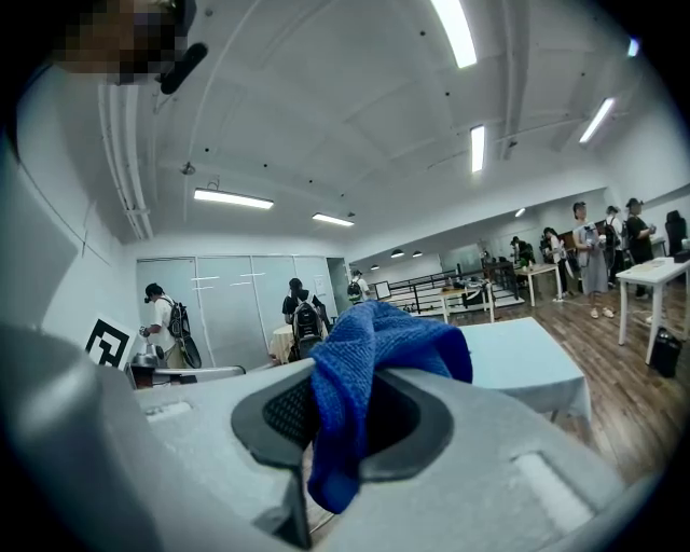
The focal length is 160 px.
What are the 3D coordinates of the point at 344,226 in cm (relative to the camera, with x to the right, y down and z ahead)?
(-10.6, -172.2, 547.0)

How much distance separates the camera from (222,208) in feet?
8.980

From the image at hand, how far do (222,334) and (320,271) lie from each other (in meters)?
2.868

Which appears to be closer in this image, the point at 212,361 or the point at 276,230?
the point at 212,361

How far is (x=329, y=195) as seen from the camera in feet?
12.486

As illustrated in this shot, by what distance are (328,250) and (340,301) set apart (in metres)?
1.711

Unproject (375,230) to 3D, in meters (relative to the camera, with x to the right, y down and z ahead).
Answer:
(0.871, -1.442, 4.878)

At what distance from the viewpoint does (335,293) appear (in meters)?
5.384

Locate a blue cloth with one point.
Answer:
[371,357]

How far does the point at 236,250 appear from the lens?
291.6cm

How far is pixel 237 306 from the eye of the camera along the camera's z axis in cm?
275.5

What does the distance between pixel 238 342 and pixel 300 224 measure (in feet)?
10.584

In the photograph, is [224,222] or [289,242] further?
[289,242]

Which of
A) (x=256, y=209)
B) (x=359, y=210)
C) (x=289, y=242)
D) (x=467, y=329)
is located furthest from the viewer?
(x=359, y=210)

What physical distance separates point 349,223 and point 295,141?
2182mm

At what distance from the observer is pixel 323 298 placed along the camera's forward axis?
444.6 centimetres

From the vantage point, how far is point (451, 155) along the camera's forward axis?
2.728m

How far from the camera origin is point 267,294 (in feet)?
10.782
